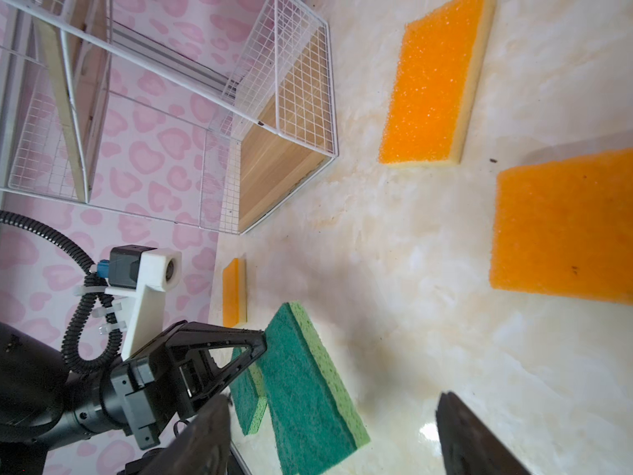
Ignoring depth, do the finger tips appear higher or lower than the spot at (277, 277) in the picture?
lower
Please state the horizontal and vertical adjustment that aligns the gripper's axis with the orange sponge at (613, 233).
right by 13.1 centimeters, up by 3.7 centimeters
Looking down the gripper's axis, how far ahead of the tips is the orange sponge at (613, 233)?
5.5 centimeters
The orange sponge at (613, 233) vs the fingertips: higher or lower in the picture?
higher
